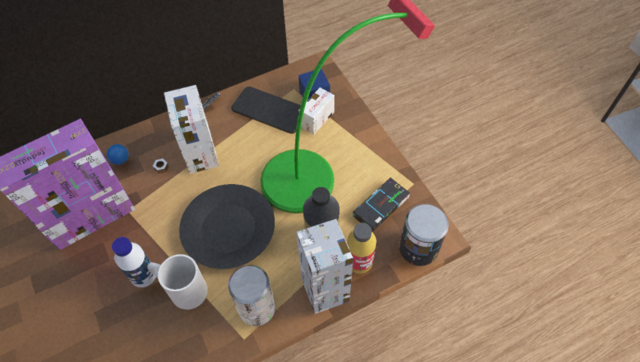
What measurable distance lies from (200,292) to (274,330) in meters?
0.144

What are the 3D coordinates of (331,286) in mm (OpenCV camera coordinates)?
(19, 171, 890)

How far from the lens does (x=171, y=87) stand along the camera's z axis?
1.543m

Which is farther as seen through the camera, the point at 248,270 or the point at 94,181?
the point at 94,181

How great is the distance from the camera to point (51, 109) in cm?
140.5

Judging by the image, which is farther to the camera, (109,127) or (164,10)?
(109,127)

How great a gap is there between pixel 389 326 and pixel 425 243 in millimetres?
992

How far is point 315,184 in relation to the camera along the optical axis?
1093 millimetres

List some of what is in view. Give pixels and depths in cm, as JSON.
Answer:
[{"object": "box", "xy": [191, 129], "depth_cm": 101.9}]

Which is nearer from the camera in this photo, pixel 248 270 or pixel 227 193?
pixel 248 270

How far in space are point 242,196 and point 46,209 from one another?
0.348 metres

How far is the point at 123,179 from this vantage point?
3.708 ft

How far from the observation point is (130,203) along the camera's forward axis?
1.066 meters

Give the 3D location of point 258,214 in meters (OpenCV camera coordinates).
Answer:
(-0.119, 0.065, 1.069)

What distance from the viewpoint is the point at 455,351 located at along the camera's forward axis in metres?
1.804

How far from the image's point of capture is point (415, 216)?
3.118 ft

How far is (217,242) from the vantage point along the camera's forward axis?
41.10 inches

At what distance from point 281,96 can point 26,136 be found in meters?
0.705
